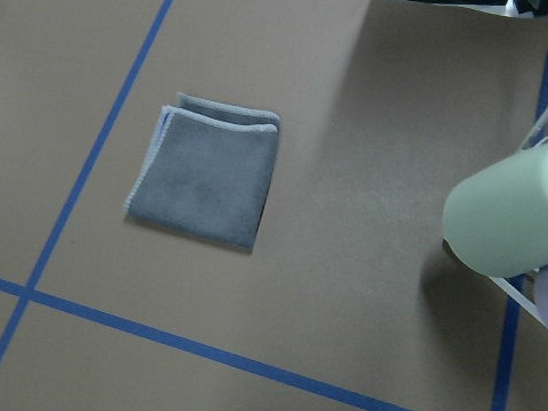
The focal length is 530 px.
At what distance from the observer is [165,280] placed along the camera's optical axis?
1.505 ft

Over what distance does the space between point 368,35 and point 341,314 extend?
288 mm

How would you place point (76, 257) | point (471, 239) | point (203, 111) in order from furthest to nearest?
point (203, 111) > point (76, 257) > point (471, 239)

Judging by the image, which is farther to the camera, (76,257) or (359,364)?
(76,257)

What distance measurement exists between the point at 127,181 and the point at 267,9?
0.240 meters

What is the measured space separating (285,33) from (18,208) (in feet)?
1.055

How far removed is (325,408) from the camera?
1.340 feet

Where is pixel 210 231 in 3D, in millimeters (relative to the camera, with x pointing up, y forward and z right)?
(-23, 463, -57)

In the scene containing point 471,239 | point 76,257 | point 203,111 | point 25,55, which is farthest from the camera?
point 25,55

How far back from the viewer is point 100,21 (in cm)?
58.4

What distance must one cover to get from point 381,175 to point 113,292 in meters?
0.261

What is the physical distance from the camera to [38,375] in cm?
43.4

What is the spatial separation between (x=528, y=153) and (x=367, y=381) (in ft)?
0.685

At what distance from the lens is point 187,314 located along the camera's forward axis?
0.445m

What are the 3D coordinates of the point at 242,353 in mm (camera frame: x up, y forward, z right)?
(-122, 429, -26)

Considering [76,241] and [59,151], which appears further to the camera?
[59,151]

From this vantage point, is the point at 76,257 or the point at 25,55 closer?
the point at 76,257

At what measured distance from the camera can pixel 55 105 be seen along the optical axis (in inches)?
21.37

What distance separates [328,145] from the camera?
499 millimetres

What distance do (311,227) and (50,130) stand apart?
0.938ft

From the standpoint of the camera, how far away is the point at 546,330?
1.377 ft

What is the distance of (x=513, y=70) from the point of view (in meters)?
0.516

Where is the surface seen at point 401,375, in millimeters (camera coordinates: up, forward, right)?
(-133, 414, 99)
